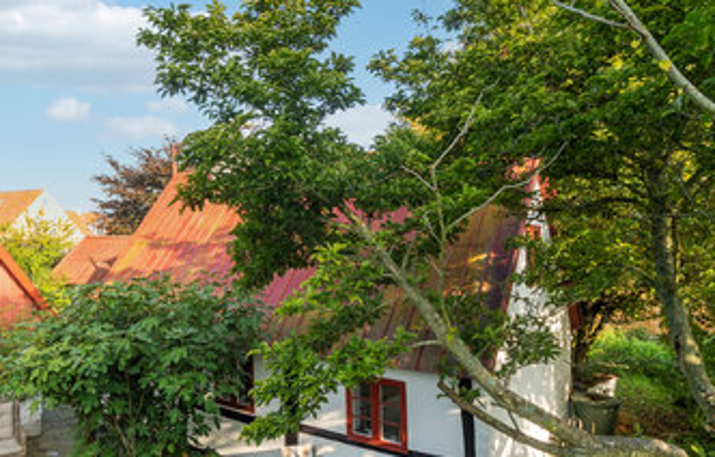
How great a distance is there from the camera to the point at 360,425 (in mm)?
8369

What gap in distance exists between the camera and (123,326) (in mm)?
7785

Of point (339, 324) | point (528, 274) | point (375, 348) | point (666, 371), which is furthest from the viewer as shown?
point (666, 371)

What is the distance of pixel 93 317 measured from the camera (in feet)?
25.4

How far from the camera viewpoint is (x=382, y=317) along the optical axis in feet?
27.1

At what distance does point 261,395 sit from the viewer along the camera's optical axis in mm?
5033

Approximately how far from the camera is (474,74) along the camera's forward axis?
6905 mm

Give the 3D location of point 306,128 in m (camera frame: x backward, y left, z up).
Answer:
(-6.23, 0.66, 1.23)

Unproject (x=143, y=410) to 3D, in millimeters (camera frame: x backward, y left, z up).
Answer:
(-7867, 3520, -2966)

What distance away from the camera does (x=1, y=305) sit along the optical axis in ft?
35.1

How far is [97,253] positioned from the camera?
18.9m

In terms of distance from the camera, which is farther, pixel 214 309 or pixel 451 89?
pixel 214 309

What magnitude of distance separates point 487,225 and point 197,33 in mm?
5562

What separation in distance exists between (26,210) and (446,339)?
1347 inches

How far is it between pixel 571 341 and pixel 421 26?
7845 mm

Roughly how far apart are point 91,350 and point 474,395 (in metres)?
5.24

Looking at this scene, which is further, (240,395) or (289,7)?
(240,395)

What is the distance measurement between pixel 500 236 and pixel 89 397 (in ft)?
22.6

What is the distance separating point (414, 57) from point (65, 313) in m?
7.15

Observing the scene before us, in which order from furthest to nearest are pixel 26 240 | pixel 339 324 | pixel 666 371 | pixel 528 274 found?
pixel 26 240 > pixel 666 371 > pixel 528 274 > pixel 339 324

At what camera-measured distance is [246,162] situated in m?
5.96

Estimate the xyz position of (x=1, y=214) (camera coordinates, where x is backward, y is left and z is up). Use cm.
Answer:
(-3068, 2359, 93)
